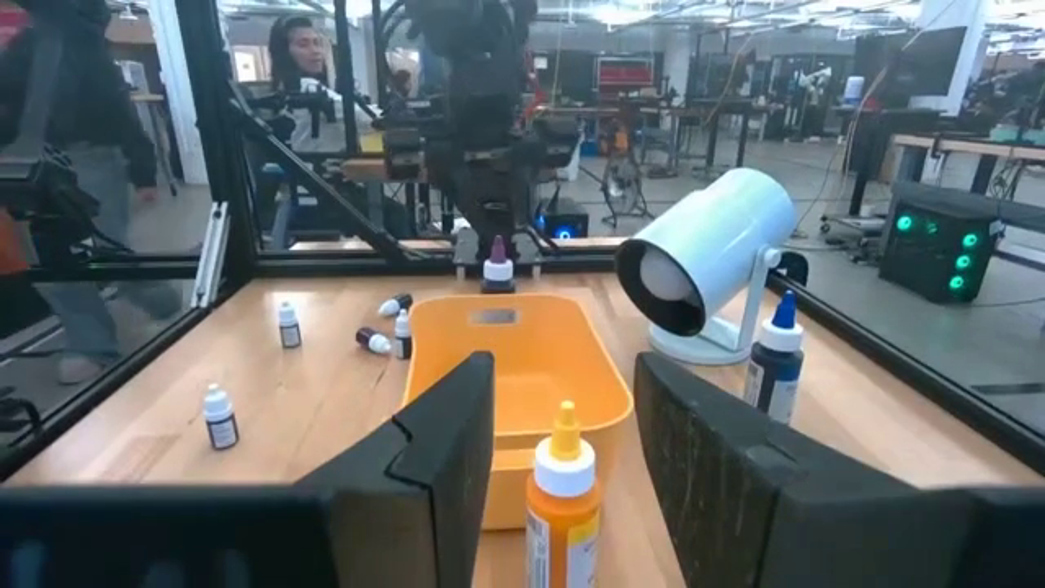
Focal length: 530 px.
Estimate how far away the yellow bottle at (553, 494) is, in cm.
23.6
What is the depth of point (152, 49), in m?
3.918
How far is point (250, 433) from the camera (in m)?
0.407
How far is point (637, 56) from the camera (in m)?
3.981
